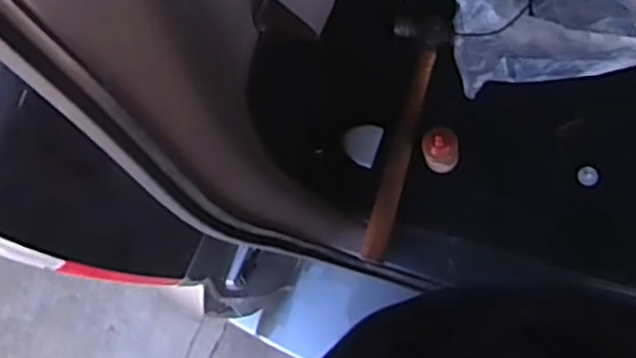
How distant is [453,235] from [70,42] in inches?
28.16

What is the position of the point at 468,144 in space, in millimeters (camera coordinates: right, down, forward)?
(206, -48, 951)

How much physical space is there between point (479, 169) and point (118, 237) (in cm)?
56.5

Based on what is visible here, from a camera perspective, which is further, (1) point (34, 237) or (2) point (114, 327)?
(2) point (114, 327)

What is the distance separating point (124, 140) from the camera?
41.5cm

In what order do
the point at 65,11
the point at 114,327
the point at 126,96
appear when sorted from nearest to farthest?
1. the point at 65,11
2. the point at 126,96
3. the point at 114,327

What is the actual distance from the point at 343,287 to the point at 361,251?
0.387 ft

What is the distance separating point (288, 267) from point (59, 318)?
0.928m

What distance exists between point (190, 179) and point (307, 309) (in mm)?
581

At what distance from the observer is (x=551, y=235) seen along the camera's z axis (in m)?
0.964

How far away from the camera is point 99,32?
35.9 centimetres

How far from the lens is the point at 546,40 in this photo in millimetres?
888

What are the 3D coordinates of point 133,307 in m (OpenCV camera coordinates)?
(-0.455, 0.318, 1.720)

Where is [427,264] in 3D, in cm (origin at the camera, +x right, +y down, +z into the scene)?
(15.3, 11.9, 96.6)

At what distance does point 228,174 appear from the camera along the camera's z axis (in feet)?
1.868

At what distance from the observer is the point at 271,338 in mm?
1059

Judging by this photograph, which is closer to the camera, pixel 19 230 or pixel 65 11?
pixel 65 11

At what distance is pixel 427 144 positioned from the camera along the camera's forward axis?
83.2 cm

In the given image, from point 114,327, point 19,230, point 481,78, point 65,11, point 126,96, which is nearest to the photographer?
point 65,11

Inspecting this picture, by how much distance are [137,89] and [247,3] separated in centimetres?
54.4

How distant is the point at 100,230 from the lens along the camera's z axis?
1.688 ft

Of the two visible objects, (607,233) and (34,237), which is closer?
(34,237)

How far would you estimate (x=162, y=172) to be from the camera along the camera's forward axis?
1.514 ft
